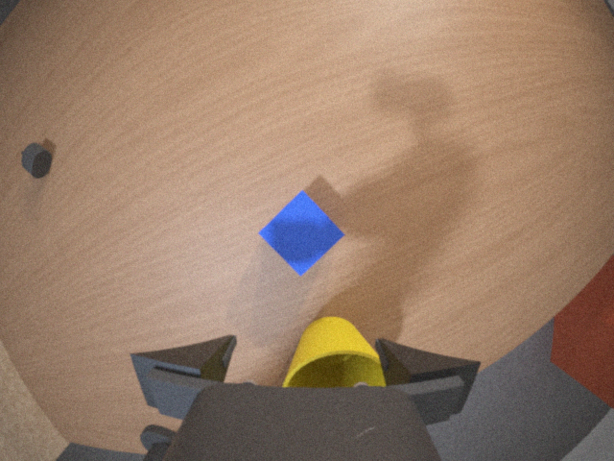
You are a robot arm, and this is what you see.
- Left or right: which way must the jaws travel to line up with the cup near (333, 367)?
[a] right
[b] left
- a
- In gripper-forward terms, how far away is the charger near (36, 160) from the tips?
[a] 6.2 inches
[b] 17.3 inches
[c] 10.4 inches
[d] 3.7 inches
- d
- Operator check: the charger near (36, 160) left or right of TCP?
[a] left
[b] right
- a
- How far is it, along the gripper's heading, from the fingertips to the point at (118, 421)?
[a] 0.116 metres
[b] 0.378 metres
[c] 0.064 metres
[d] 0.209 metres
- a
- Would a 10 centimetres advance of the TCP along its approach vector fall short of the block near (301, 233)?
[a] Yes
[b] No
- b
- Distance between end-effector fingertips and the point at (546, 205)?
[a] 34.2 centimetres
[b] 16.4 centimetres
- a
